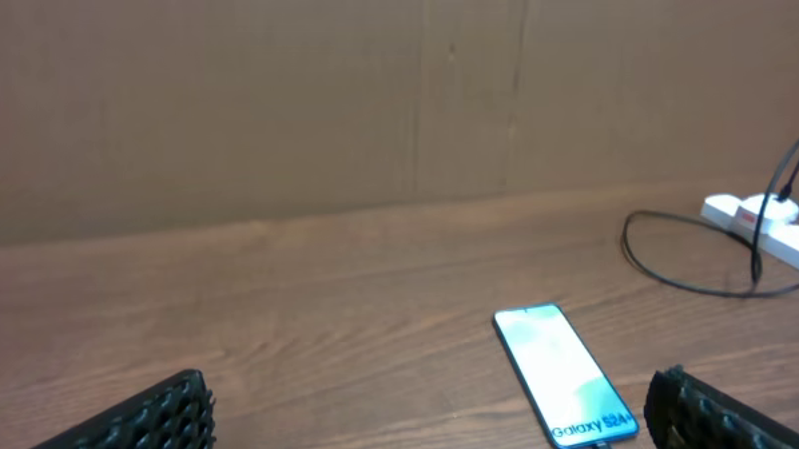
Query: You're looking through the wrist camera. How would you move to aim straight at the phone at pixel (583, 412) in inches?
Result: Right by 5.3 in / down by 8.4 in
Query: Along the gripper's pointing direction, how far is the fingertip plane from the phone in inches?
Result: About 7.5 in
